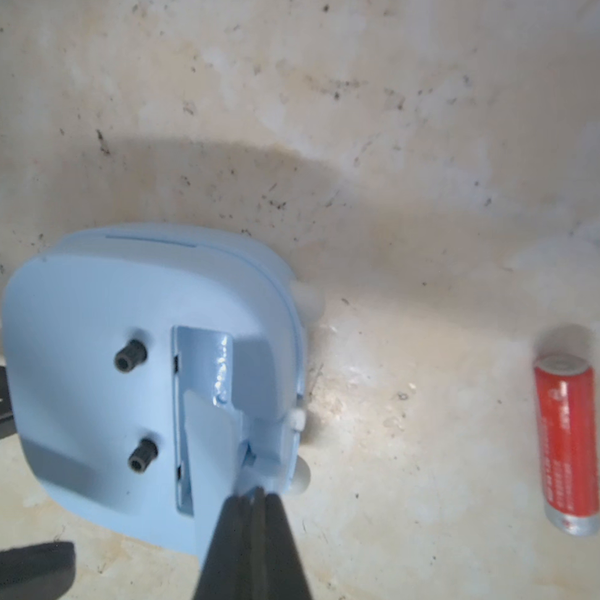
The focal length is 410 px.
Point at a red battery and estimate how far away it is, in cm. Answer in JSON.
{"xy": [566, 443], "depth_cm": 11.4}
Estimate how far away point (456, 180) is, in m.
0.115
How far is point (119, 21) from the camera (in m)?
0.129
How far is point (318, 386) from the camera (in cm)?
14.5
